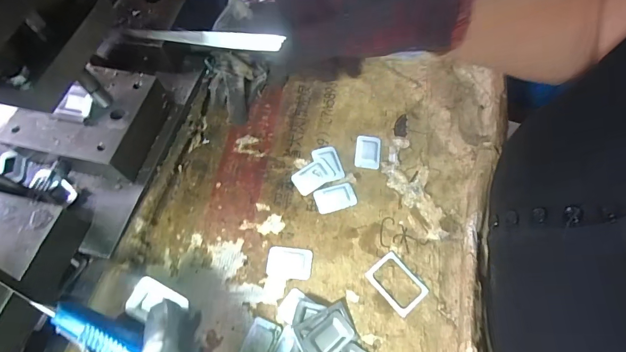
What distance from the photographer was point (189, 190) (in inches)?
14.35

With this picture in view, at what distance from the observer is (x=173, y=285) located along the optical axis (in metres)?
0.324

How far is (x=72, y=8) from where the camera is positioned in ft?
0.830

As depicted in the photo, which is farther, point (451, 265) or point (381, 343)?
point (451, 265)

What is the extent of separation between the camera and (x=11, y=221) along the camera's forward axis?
0.940ft

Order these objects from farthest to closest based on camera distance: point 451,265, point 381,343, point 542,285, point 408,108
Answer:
point 408,108 → point 451,265 → point 381,343 → point 542,285

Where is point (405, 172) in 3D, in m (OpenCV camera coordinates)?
(0.098, -0.004, 0.371)

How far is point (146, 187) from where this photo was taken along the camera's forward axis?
1.122 feet

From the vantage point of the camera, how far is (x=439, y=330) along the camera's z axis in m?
0.299

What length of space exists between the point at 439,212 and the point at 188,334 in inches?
9.81

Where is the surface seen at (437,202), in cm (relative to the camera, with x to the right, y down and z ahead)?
(12.6, 2.7, 35.5)

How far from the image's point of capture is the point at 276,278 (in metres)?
0.321

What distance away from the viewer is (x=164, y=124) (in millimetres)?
370

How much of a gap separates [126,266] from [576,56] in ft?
1.478

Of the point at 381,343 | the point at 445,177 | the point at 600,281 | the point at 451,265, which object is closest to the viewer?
the point at 600,281

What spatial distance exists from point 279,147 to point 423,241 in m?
0.177

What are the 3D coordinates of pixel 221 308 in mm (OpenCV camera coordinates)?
(-82, 118, 313)

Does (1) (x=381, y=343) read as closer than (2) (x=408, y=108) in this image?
Yes

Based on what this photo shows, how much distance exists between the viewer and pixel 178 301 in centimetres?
27.0

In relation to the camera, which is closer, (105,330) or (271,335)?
(105,330)

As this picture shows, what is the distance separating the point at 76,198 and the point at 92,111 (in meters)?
0.086

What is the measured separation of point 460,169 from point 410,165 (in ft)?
0.170

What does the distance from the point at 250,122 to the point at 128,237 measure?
6.74 inches
